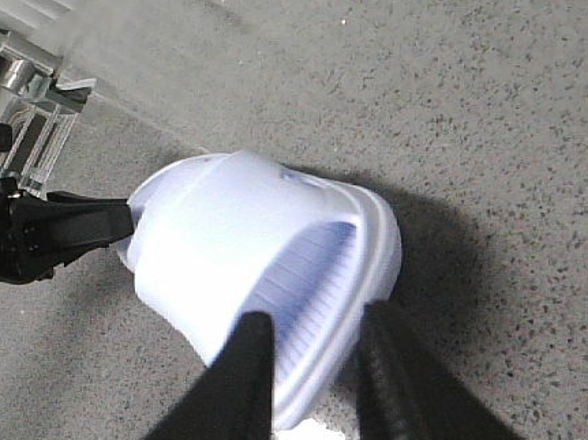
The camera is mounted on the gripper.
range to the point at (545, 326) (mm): 248
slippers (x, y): (246, 243)
